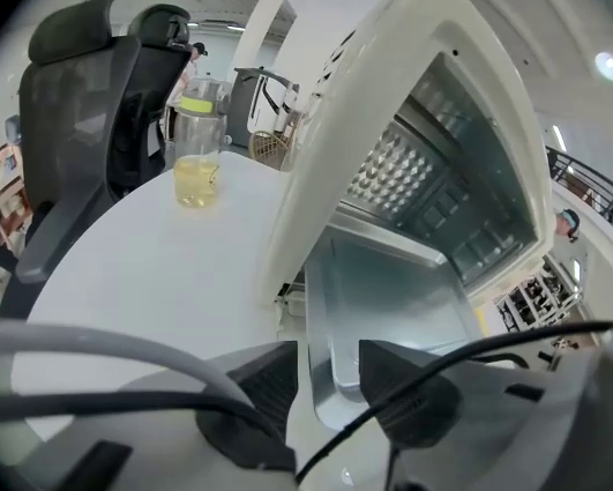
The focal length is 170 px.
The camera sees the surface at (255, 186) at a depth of 34.7 centimeters.
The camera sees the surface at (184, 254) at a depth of 19.0 centimeters.
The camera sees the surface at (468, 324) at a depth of 13.8 centimeters.
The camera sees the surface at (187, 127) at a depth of 17.0 centimeters.
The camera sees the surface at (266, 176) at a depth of 39.4 centimeters.
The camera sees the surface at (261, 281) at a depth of 15.4 centimeters.
